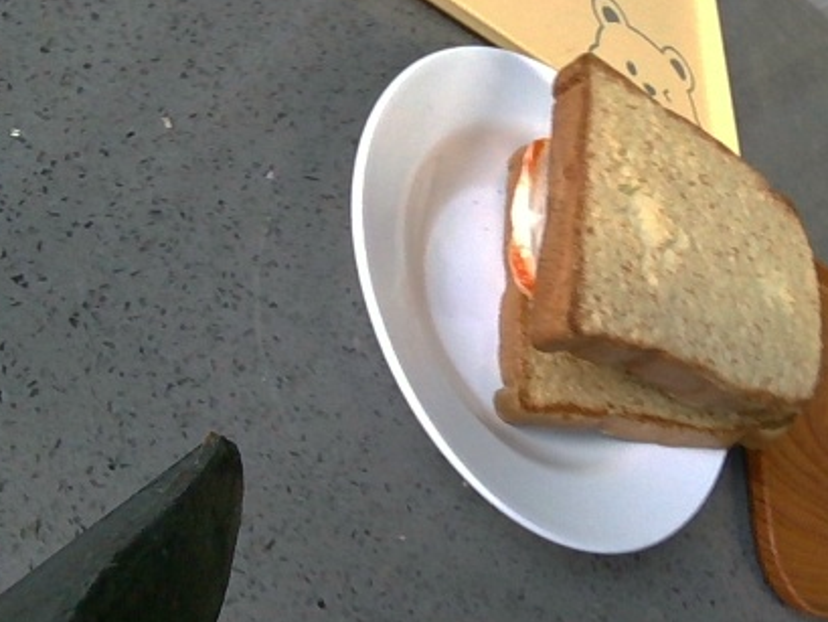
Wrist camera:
* **forward reach from the jaw tips to the plate @ 450,122:** 8.7 inches
* **forward reach from the jaw tips to the slice @ 675,260:** 7.2 inches
* **the plate @ 450,122 left/right of gripper:** Left
* **lateral correction for the slice @ 675,260:** 2.3 inches to the right
